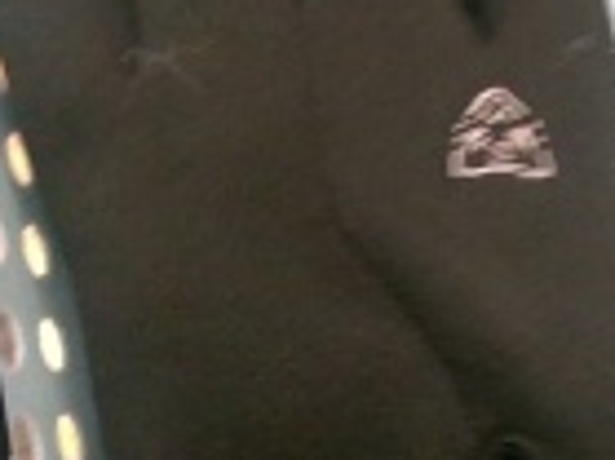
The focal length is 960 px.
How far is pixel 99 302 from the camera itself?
13.8cm

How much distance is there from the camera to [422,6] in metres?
0.135

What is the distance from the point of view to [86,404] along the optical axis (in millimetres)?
144

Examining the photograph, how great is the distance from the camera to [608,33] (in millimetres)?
137

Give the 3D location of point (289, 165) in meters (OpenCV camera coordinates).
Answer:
(-0.002, -0.008, 0.130)

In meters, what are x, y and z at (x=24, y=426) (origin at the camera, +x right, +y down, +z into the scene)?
(-0.038, 0.027, 0.131)

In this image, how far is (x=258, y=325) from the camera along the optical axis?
0.129m

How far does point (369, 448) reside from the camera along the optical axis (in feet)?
0.408

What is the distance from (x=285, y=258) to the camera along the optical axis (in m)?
0.129

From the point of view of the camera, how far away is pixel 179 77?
13.5 cm

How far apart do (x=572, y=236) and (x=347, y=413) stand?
3.9cm

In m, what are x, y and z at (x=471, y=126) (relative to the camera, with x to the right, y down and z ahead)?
(0.023, -0.014, 0.132)

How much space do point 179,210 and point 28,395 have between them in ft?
0.109

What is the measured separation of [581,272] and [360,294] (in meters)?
0.031

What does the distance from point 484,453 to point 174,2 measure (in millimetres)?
74

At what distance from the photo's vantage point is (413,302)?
0.413 ft

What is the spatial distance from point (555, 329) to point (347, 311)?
0.028m

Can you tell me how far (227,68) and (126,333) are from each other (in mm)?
39
